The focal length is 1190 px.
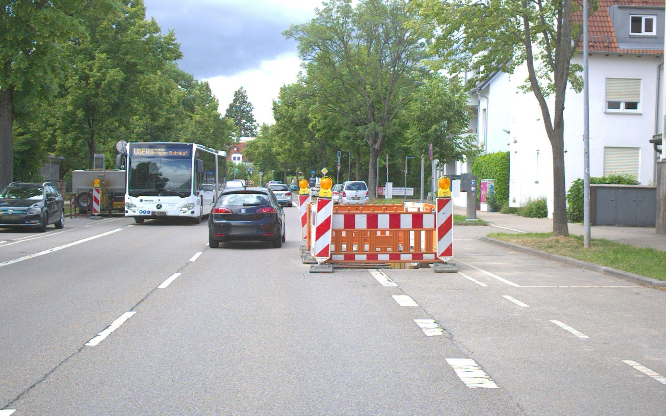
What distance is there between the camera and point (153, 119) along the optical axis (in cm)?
6205

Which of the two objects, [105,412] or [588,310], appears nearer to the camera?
[105,412]

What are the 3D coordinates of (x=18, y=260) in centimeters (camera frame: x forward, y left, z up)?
(2361, 621, -112)

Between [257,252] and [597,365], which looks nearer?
[597,365]

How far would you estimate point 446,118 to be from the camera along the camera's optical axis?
50.1 metres

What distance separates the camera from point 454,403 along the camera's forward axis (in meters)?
8.36

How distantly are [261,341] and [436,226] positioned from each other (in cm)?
983

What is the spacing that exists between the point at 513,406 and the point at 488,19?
19.2 m

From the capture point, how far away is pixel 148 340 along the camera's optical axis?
11.7m

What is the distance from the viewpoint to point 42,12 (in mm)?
46680

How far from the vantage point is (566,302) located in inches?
617

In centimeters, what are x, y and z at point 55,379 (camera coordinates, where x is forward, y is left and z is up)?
(939, 218, -138)

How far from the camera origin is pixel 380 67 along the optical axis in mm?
77881

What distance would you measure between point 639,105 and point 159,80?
2386 centimetres

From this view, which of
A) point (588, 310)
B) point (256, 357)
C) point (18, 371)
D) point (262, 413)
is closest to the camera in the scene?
point (262, 413)

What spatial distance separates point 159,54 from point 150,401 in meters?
54.3

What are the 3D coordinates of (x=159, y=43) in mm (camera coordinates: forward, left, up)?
(60016, 8657, 8036)

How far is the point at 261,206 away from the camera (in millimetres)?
27274

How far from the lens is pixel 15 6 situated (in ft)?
140

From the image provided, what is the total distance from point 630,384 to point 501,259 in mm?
15298

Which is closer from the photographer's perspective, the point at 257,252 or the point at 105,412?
the point at 105,412

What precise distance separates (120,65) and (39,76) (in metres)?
15.4

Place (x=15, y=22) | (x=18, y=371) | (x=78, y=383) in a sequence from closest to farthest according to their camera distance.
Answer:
1. (x=78, y=383)
2. (x=18, y=371)
3. (x=15, y=22)
